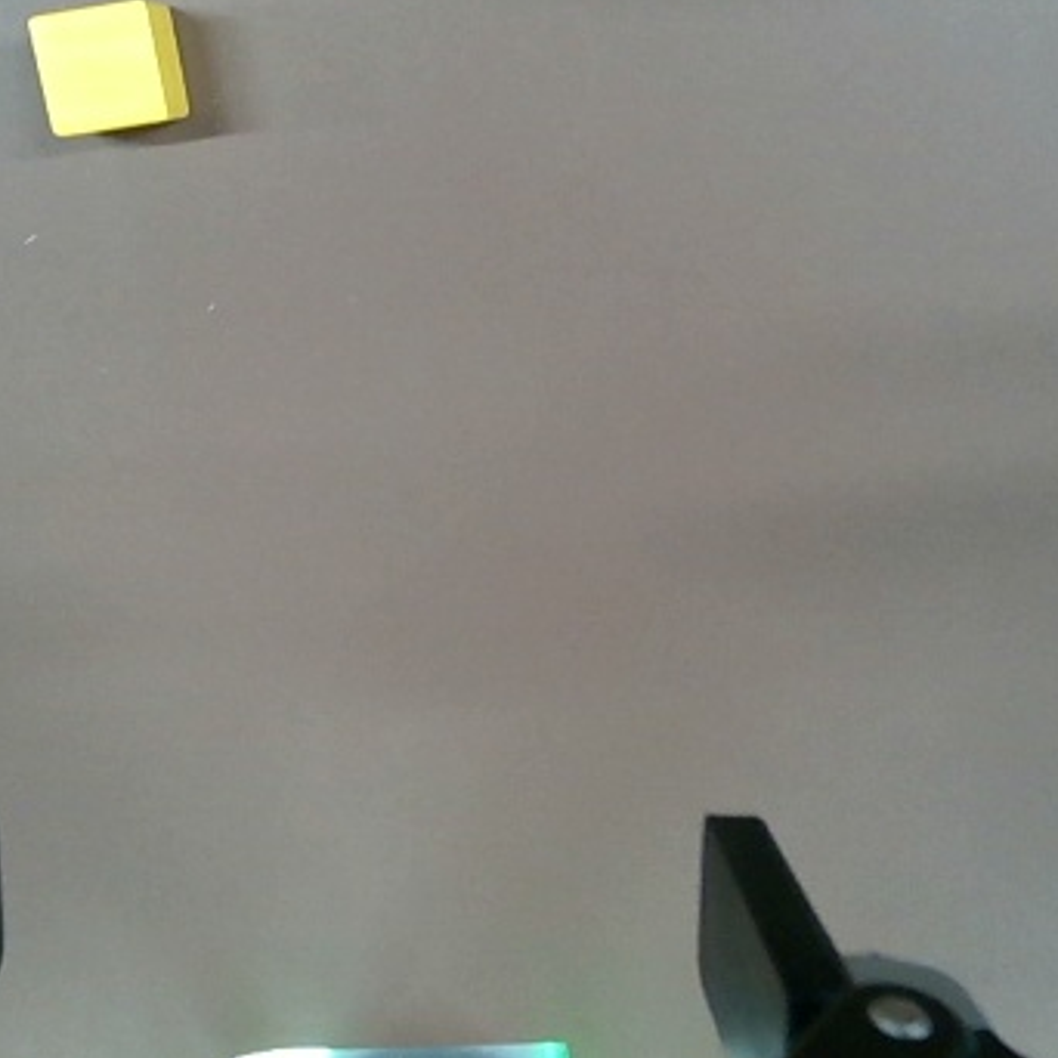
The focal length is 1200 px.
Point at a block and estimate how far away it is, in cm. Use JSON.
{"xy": [109, 69], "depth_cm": 49.7}
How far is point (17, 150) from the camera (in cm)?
55.5
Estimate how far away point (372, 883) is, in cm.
65.4
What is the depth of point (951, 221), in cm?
54.8
